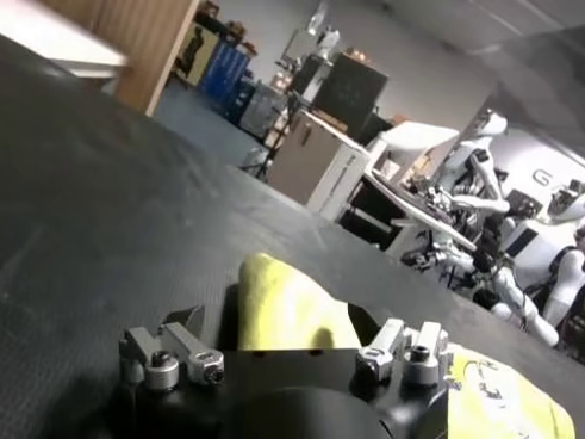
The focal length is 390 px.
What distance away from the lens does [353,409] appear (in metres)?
0.13

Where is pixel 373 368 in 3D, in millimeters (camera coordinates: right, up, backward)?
(30, -56, -151)

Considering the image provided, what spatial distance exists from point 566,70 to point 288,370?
254.07 inches

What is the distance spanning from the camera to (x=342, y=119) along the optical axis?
2.25 metres

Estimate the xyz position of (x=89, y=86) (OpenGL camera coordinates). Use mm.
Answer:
(-282, 185, -523)

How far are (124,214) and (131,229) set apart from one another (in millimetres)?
22

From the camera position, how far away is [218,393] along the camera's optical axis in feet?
0.46

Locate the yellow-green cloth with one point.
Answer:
[286,313]

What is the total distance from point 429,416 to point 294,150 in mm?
1516

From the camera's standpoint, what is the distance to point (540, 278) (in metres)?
1.95

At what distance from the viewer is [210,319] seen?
0.795 ft

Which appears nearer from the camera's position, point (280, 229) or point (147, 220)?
point (147, 220)

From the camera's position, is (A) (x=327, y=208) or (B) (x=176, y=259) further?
(A) (x=327, y=208)

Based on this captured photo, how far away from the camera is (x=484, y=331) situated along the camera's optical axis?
1.875 feet

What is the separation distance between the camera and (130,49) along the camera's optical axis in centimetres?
106.9

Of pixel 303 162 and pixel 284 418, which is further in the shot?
pixel 303 162

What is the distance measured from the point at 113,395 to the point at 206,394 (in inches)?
1.97

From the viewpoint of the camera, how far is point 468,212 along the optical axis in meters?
2.89
